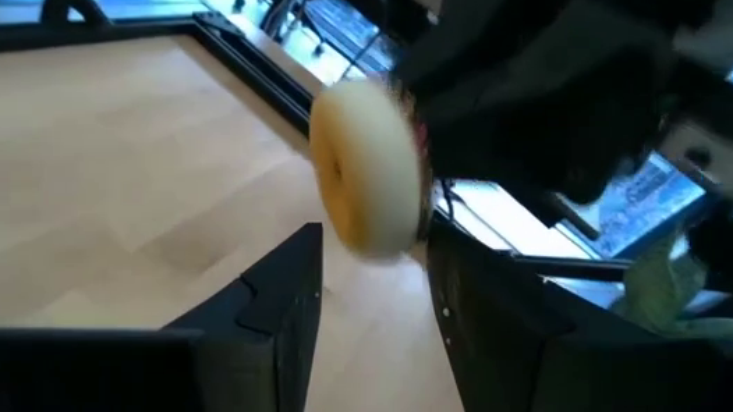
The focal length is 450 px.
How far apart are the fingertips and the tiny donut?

3 centimeters.

